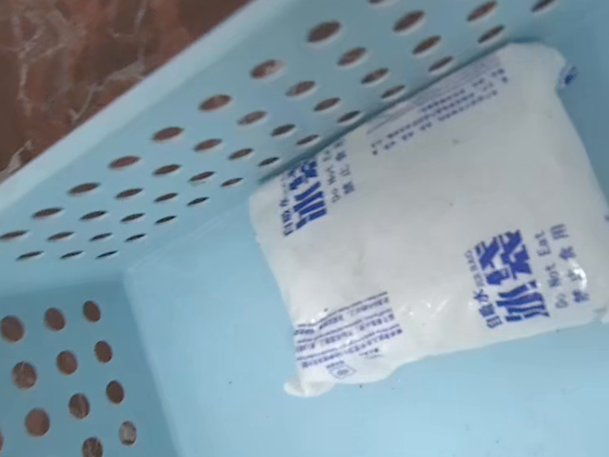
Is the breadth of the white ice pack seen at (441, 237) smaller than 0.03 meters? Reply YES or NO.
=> NO.
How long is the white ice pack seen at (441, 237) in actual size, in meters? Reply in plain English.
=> It comes to about 0.096 meters.
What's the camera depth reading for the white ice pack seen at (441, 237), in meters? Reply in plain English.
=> 0.147 meters.
